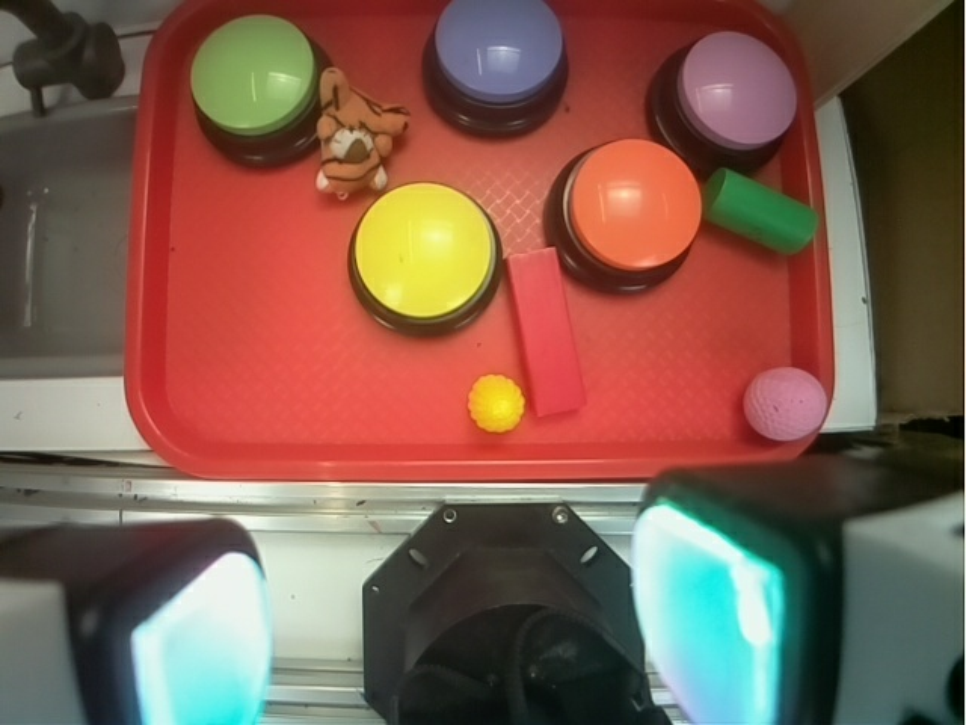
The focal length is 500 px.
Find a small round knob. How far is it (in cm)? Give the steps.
Pixel: (497, 405)
Endpoints: (496, 375), (496, 432)
Apparent span = 432 - 375 = 57 px
Physical span: about 3.2 cm
Depth = focal length * physical span / apparent span = 500 * 3.2 / 57 = 28.1 cm
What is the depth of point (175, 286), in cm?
28.3
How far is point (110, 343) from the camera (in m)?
0.280
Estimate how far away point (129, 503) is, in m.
0.276
